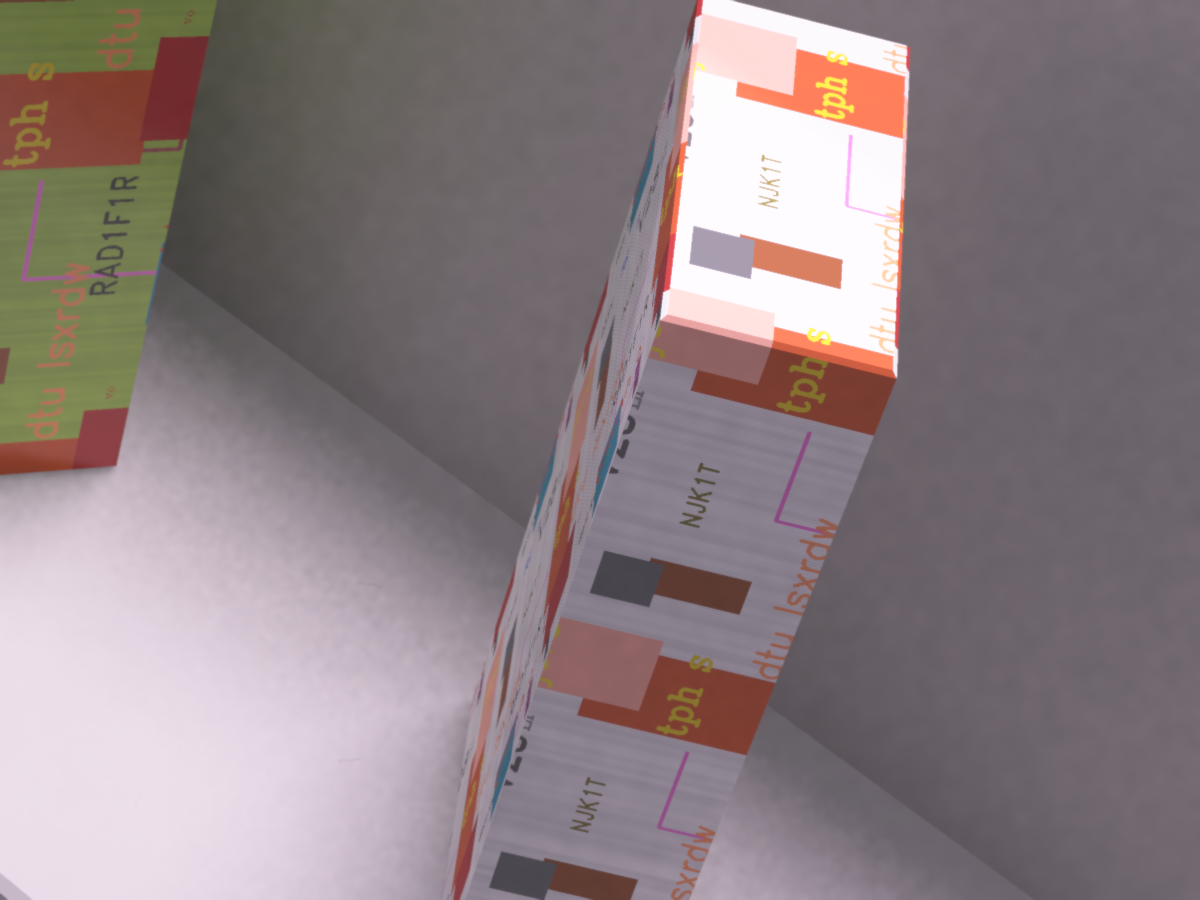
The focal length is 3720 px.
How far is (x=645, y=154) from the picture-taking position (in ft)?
2.320

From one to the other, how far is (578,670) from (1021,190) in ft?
0.410

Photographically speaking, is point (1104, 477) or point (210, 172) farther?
point (210, 172)

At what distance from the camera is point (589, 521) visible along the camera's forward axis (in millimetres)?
587

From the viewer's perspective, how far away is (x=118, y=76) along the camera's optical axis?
2.240 ft

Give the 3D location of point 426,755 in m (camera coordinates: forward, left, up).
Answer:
(0.719, 0.034, -0.059)

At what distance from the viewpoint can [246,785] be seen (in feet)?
2.304

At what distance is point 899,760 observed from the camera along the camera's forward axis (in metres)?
0.736

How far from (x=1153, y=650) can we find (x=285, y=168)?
21.0cm

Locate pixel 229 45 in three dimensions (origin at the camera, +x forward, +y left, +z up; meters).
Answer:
(0.764, 0.076, 0.083)

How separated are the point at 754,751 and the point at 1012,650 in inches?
2.51

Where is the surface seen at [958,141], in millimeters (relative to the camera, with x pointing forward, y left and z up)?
(661, -64, 55)

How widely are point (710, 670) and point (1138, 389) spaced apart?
108mm

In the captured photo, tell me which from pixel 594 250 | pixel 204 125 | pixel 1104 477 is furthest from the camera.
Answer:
pixel 204 125

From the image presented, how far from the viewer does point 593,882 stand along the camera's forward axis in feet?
2.088

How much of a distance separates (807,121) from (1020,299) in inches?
3.33

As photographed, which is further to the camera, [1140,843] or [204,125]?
[204,125]

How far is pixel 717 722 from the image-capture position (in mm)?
609

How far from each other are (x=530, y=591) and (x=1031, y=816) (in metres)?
0.122

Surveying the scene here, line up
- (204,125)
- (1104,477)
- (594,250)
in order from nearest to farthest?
1. (1104,477)
2. (594,250)
3. (204,125)

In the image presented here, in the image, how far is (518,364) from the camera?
75.3 centimetres

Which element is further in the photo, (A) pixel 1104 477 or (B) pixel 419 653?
(B) pixel 419 653

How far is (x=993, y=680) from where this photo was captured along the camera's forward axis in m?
0.712
